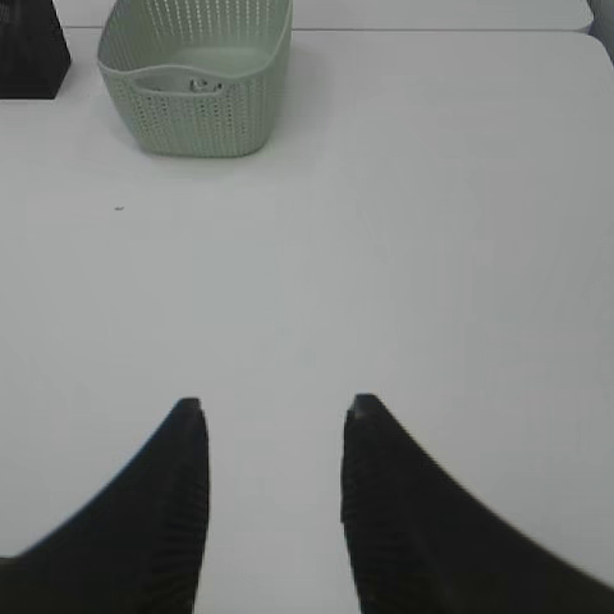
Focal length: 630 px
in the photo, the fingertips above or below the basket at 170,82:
below
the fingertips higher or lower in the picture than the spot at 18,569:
higher
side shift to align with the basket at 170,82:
3 in left
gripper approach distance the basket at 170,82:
17 in
